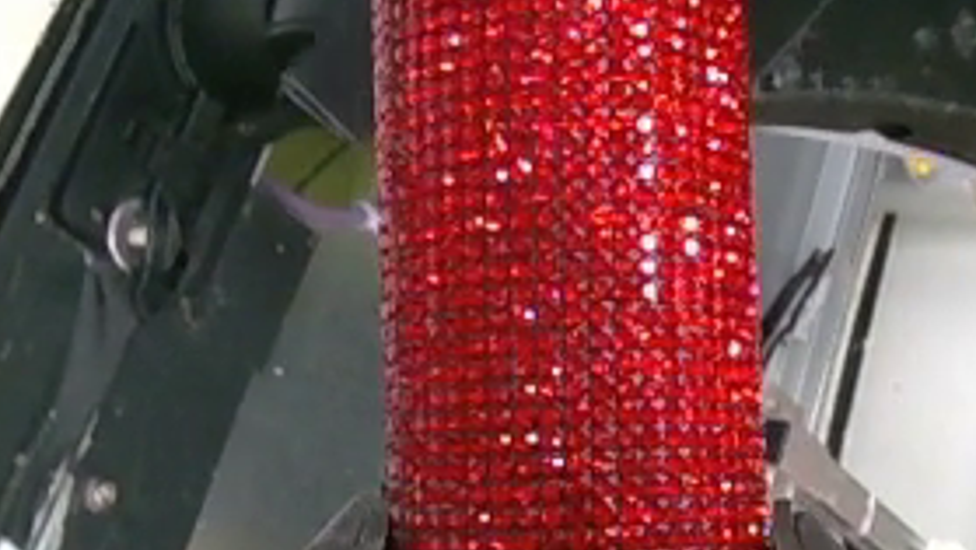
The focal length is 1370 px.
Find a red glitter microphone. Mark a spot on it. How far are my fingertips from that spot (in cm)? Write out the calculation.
Where the fingertips would meet: at (601, 536), depth ≈ 14.9 cm
Red glitter microphone: at (575, 467), depth ≈ 12.1 cm
Ahead = object depth − fingertip depth = 12.1 − 14.9 = -2.8 cm
Right of the fingertips ≈ -0.1 cm
Down from the fingertips ≈ -1.0 cm
Total distance = √(ahead² + right² + down²) = √((-2.8)² + (-0.1)² + (-1.0)²) = 3.0 cm
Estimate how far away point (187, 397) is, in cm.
54.1
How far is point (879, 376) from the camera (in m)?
2.653
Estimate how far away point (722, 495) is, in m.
0.126
